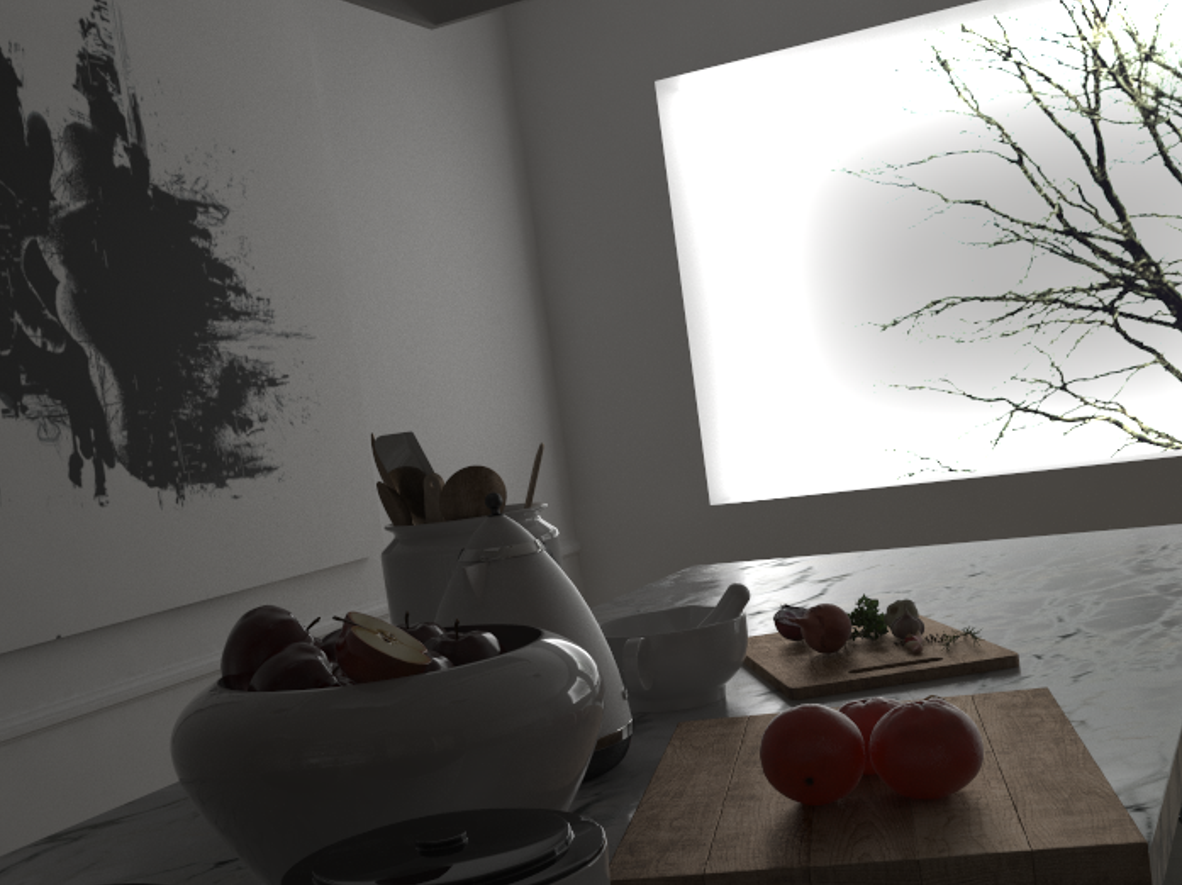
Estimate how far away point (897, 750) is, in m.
0.95
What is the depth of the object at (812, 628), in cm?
153.9
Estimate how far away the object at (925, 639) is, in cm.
152.9
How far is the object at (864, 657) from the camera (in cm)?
155.9
